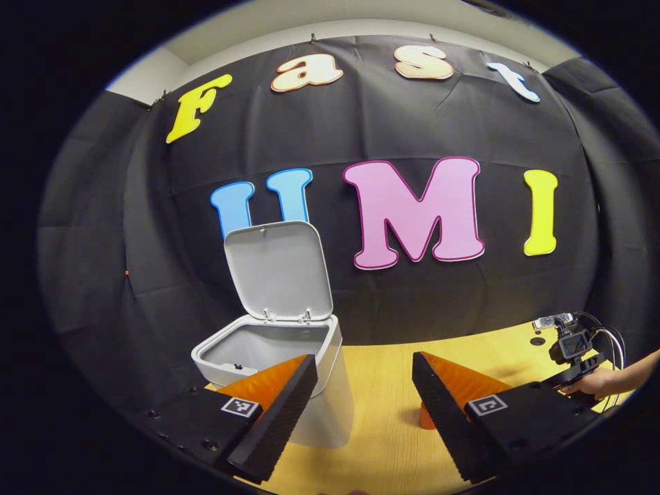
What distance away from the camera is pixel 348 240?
0.578 metres

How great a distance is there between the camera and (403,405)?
14.51 inches

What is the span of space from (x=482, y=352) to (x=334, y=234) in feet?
2.015

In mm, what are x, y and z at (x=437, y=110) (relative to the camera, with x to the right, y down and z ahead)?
(272, -438, 440)

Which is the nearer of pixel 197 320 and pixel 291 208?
pixel 291 208

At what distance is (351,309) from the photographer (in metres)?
0.637

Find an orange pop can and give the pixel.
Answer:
(426, 416)

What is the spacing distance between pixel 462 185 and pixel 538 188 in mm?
278

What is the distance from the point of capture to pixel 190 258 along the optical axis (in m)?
0.712

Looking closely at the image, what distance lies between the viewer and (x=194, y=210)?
65.0cm

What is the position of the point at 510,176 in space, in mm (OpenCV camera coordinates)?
(486, -237, 426)

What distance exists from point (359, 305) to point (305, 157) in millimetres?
501

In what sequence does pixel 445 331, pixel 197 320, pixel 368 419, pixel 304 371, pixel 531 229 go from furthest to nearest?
pixel 197 320 → pixel 445 331 → pixel 531 229 → pixel 368 419 → pixel 304 371

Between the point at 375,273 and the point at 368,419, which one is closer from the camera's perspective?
the point at 368,419

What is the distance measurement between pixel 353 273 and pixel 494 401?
0.553m

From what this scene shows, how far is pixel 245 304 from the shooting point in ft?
1.387

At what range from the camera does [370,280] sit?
1.955 ft

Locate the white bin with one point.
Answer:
(282, 357)

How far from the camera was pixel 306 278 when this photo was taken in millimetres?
378
